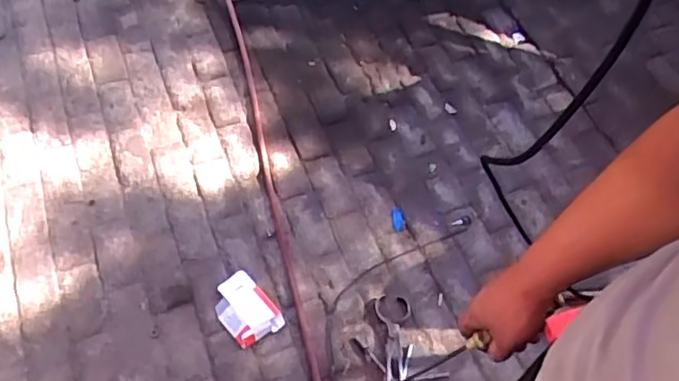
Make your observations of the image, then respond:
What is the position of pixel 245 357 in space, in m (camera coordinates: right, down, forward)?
(-0.234, 0.417, 1.546)

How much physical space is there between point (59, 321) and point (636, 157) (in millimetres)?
1450

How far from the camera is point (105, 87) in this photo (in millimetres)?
2078

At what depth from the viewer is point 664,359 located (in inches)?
13.36

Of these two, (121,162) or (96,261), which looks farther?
(121,162)

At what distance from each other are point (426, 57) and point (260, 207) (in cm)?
89.8

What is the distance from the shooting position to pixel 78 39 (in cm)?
214.5

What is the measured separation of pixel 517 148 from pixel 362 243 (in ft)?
2.193

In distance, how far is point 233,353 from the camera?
60.89 inches

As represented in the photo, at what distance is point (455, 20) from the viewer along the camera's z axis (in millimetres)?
2424

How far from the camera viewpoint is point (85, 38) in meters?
2.178

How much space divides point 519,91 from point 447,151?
41.4cm

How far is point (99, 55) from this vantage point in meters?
2.159

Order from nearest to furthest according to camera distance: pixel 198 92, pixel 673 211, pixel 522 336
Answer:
1. pixel 673 211
2. pixel 522 336
3. pixel 198 92

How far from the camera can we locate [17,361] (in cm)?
151.6

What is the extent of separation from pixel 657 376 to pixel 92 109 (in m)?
1.945

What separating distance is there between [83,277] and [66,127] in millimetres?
535

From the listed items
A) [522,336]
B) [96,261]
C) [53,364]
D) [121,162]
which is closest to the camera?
[522,336]

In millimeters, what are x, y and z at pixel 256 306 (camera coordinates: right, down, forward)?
(-213, 299, 1596)

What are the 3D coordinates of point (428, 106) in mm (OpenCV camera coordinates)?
(306, -287, 2124)

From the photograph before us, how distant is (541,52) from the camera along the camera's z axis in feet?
7.620

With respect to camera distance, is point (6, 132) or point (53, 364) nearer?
point (53, 364)

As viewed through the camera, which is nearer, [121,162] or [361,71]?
[121,162]
